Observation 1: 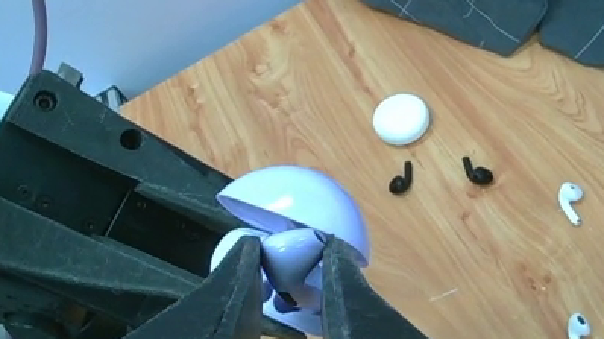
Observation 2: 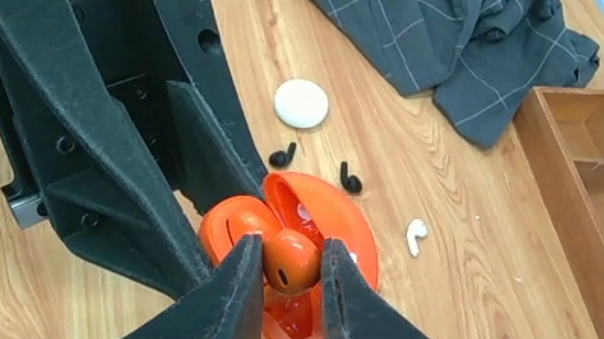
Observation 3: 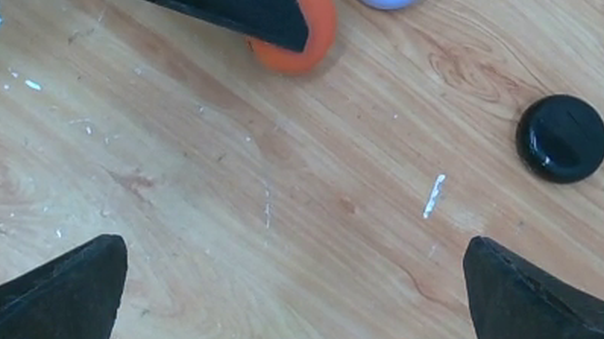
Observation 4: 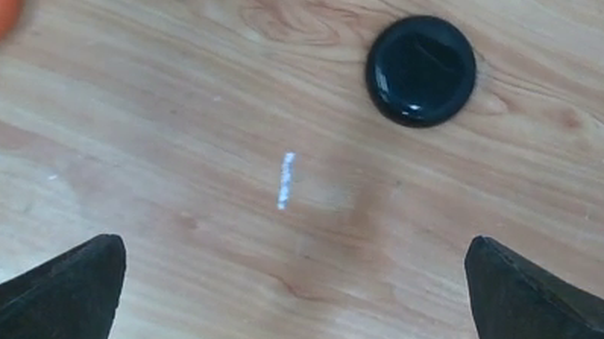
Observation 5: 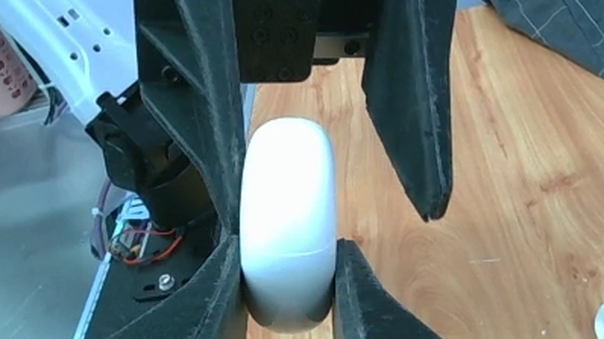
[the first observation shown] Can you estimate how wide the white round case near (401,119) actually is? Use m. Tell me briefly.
About 0.050 m across.

